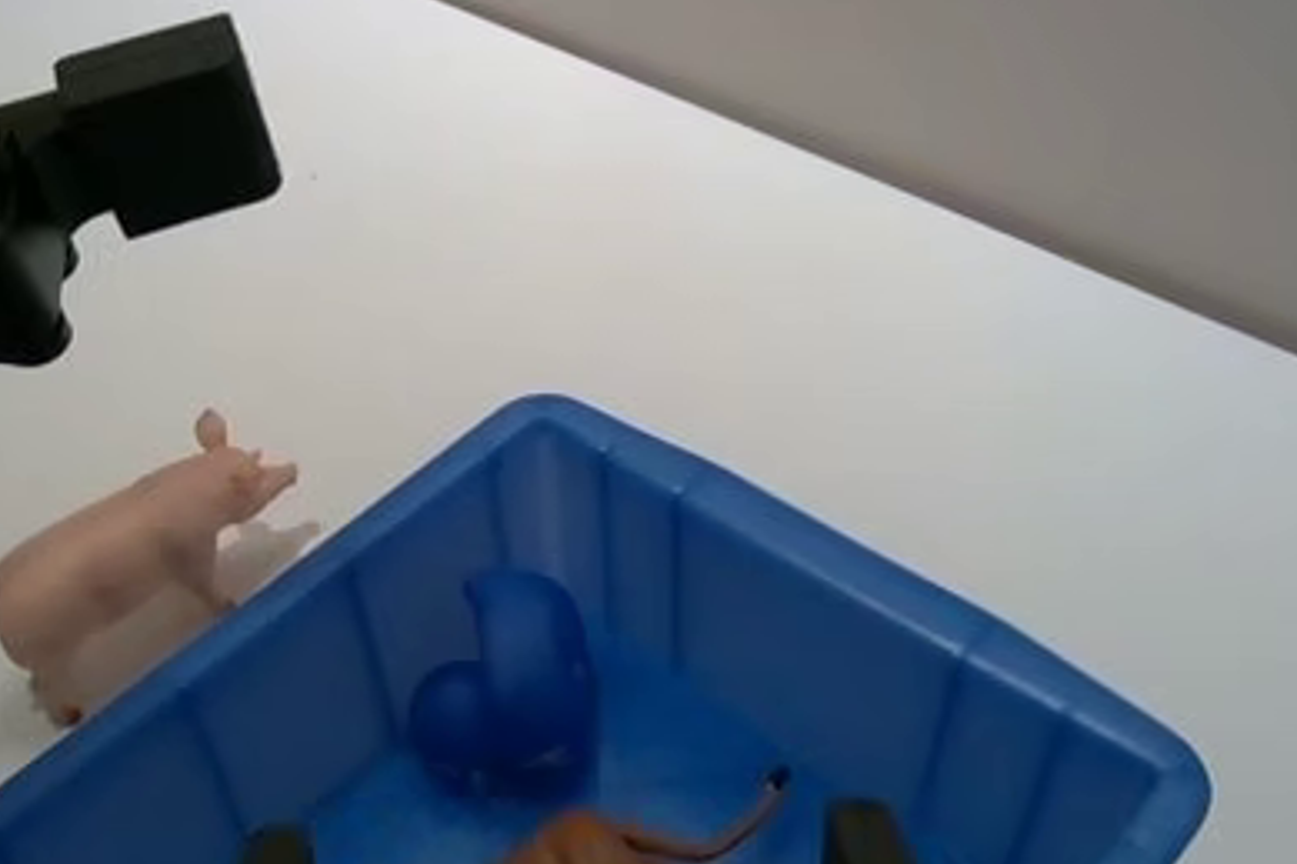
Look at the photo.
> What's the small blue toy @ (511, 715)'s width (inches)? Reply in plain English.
To fit around the small blue toy @ (511, 715), the fingers should spread 1.6 in.
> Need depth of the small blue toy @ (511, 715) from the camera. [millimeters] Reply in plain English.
Seen from the camera, the small blue toy @ (511, 715) lies at a depth of 313 mm.
